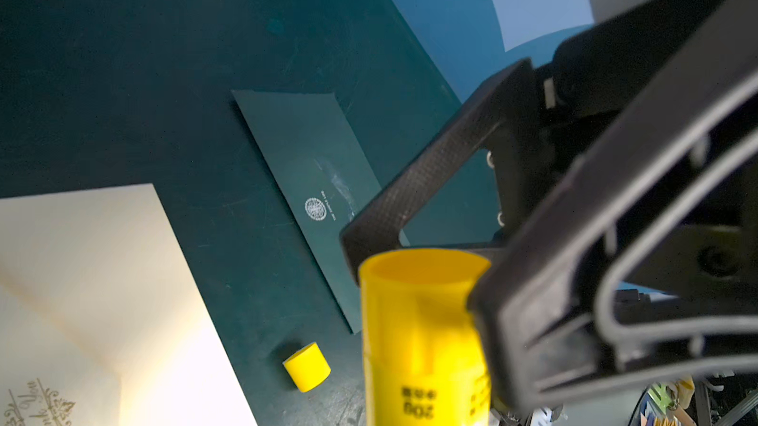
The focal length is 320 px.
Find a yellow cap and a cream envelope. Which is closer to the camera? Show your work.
Yellow cap: at (307, 366), depth ≈ 22.9 cm
Cream envelope: at (98, 317), depth ≈ 18.0 cm
Compare the depths: 18.0 < 22.9
Closer: cream envelope
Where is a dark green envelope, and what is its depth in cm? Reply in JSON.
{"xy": [315, 170], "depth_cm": 29.8}
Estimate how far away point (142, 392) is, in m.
0.183
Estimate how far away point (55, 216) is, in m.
0.180
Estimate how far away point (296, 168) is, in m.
0.286
